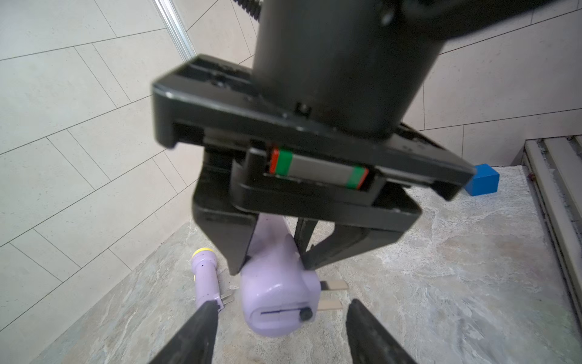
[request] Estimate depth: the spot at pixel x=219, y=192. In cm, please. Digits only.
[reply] 7.3
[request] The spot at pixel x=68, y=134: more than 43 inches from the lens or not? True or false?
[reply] false
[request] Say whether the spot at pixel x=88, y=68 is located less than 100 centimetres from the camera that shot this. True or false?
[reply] true
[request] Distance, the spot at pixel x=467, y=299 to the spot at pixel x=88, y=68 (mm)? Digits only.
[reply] 778
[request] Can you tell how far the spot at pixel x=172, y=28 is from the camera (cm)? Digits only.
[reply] 58.2
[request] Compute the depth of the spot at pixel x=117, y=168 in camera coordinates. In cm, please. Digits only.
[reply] 51.3
